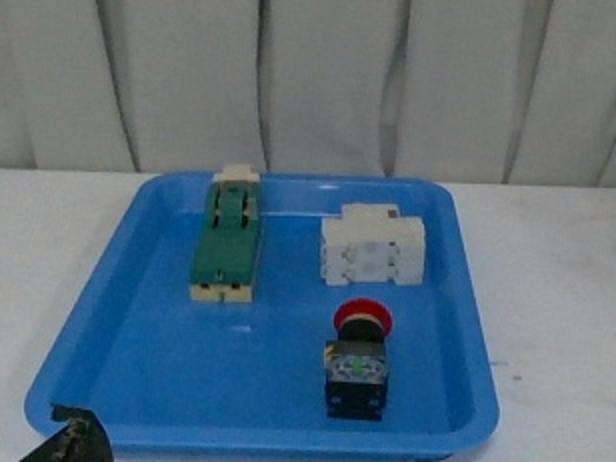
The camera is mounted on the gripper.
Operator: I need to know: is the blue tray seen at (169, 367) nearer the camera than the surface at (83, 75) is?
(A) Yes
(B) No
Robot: A
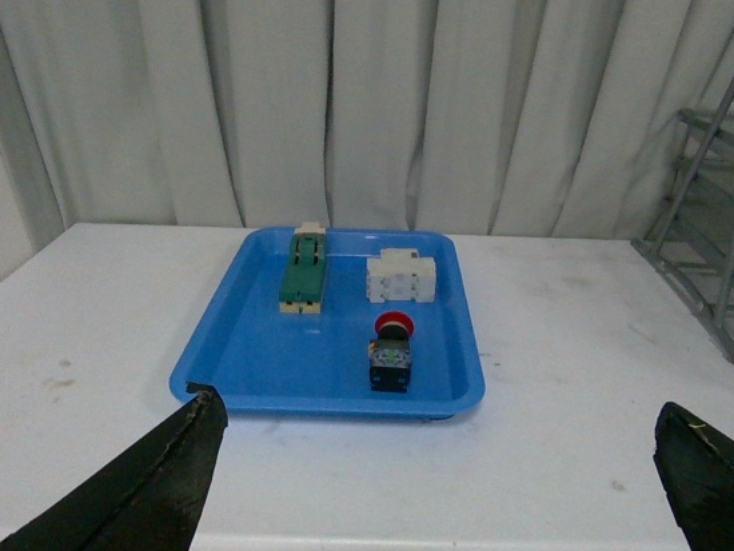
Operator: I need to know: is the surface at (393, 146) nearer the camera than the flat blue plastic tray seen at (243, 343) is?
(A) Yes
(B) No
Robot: B
